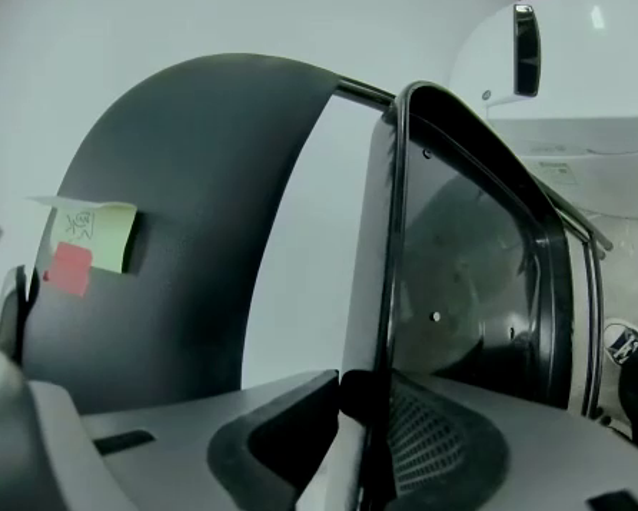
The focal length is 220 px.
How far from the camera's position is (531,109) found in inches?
8.31

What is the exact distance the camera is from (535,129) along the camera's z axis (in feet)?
0.764

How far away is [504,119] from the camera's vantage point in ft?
0.892

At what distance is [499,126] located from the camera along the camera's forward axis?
11.74 inches

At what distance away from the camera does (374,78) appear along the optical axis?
45.3 cm

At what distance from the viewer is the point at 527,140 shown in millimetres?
273
